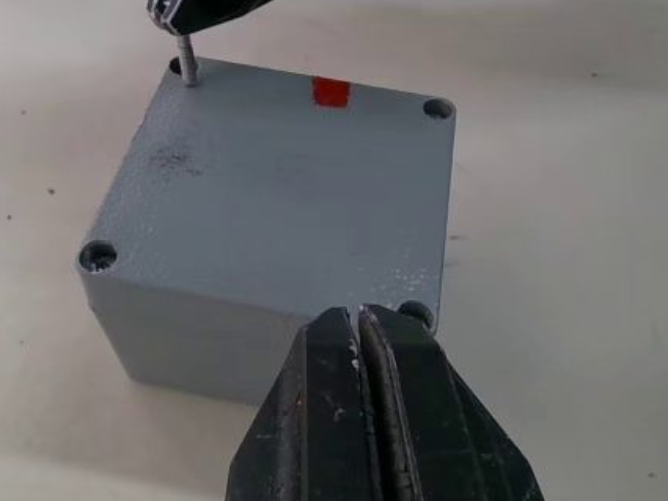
[request] What would you say the width of the lid is? Roughly is fine. Spell it out.
[reply] seven centimetres
[request] I want to know how far the small metal screw is from the camera. Roughly is fine. Spell it out.
[reply] fifteen centimetres
[request] Work out how far the lid is from the small metal screw. Roughly is fine. Spell it out.
[reply] four centimetres
[request] What's the depth to the lid? Roughly is fine. Spell it out.
[reply] fourteen centimetres
